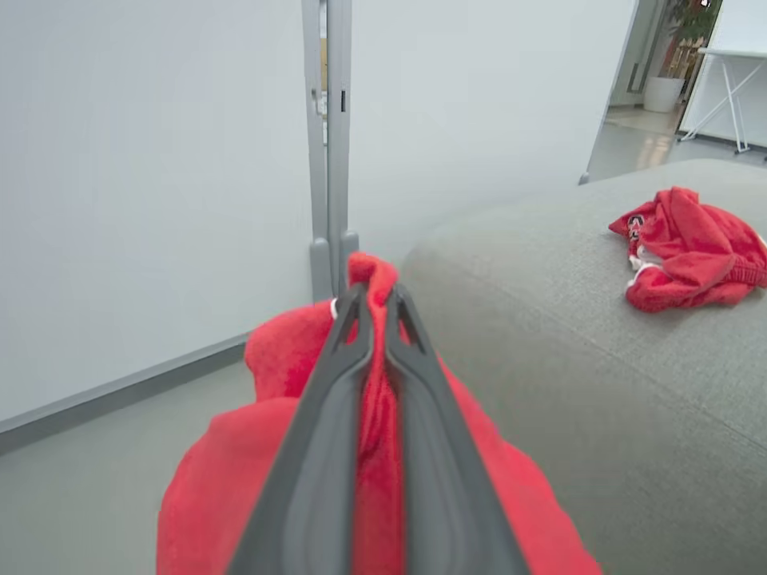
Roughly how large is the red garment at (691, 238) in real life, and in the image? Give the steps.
Actual span ≈ 11.9 cm
Edges: (679, 187), (708, 303)
Span in the image = sqrt((708 - 679)^2 + (303 - 187)^2) = 120 px
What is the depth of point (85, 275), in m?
0.537
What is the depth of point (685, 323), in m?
0.358
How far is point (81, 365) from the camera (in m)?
0.583
